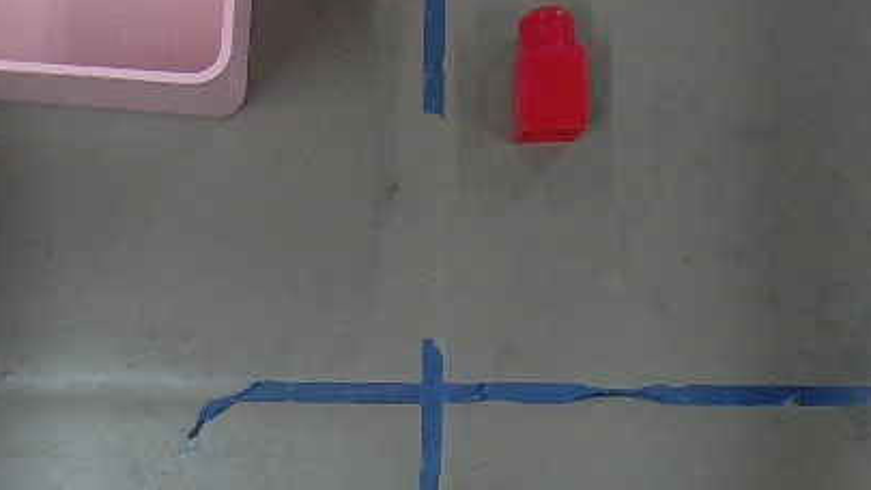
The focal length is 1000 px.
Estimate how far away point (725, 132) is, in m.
0.486
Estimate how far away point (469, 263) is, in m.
0.487
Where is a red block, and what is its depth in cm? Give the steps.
Pixel: (553, 61)
Edges: (551, 7), (551, 140)
Apparent span = 140 - 7 = 133 px
Real span ≈ 6.2 cm
Distance = focal length * real span / apparent span = 1000 * 6.2 / 133 = 46.6 cm
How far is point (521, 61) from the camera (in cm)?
45.6
